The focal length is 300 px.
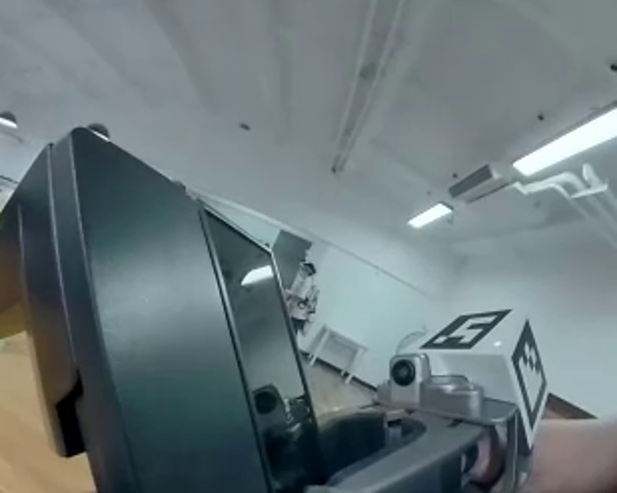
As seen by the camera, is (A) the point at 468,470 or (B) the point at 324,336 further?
(B) the point at 324,336

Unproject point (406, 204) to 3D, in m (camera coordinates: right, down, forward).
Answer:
(1.735, -0.775, 5.731)

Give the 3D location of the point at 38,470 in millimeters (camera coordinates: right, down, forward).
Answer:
(-305, 245, 189)

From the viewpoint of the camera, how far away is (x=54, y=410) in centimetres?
5.6

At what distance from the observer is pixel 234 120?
17.979 feet

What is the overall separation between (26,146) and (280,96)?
5.669 m

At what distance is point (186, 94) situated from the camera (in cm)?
499.8

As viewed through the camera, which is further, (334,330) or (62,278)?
(334,330)

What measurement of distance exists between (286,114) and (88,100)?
4081 millimetres

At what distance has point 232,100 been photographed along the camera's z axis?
4.914m

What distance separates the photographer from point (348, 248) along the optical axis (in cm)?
574.2

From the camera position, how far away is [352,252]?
5.726 m

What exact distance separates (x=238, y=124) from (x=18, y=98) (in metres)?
4.823

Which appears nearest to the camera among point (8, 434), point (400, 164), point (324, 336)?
point (8, 434)

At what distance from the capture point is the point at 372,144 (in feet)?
15.283

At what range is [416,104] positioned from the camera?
3.495 metres

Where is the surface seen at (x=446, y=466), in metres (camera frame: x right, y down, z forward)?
(0.070, 0.093, 0.115)

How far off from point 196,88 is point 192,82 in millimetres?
141

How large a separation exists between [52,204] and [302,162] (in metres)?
5.993

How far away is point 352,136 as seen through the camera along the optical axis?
4489 mm

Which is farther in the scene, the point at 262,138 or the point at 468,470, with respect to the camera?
the point at 262,138

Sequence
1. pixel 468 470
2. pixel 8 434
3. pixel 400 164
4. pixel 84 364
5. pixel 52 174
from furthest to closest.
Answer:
pixel 400 164
pixel 8 434
pixel 468 470
pixel 52 174
pixel 84 364

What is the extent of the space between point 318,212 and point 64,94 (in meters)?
5.750
